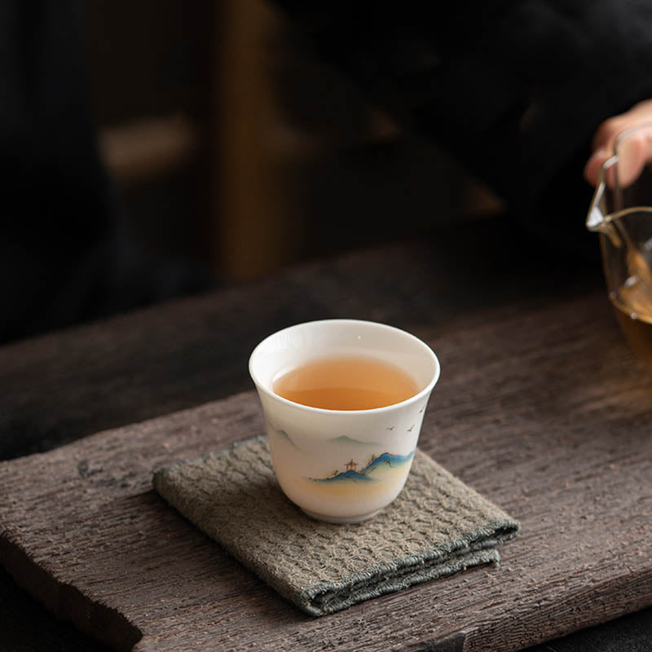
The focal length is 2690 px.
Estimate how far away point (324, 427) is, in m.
0.990
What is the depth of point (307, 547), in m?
0.998
